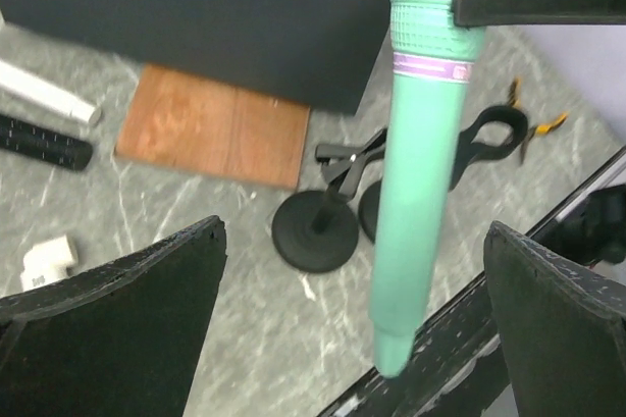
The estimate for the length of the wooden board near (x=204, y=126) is 21.8 cm.
